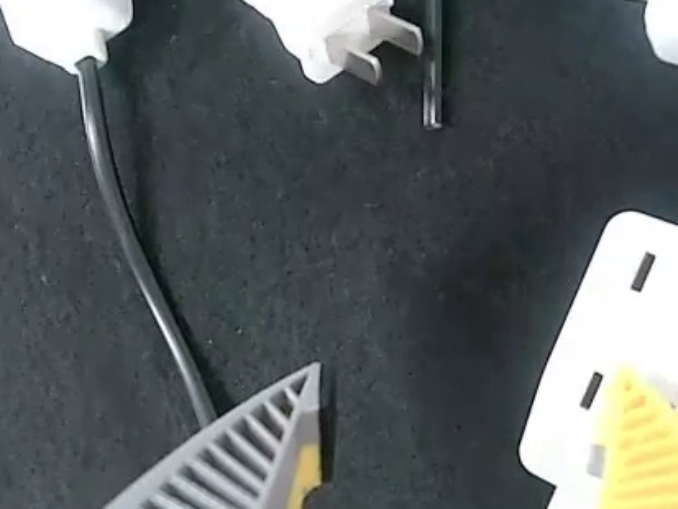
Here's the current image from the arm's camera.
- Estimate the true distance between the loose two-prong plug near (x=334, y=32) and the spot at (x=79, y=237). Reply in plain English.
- The distance from the loose two-prong plug near (x=334, y=32) to the spot at (x=79, y=237) is 7 centimetres.
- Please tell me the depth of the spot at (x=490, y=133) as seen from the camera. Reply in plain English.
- The spot at (x=490, y=133) has a depth from the camera of 13 centimetres.
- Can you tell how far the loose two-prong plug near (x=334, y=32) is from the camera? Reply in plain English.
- The distance from the camera to the loose two-prong plug near (x=334, y=32) is 14 centimetres.
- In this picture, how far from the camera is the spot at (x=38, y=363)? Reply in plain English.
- The picture puts the spot at (x=38, y=363) at a depth of 17 centimetres.
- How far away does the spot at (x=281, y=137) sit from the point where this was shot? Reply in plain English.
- Relative to the camera, the spot at (x=281, y=137) sits at a depth of 15 centimetres.
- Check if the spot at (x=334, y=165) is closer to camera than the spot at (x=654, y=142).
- No
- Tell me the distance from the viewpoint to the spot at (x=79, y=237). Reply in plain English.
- The depth of the spot at (x=79, y=237) is 16 centimetres.
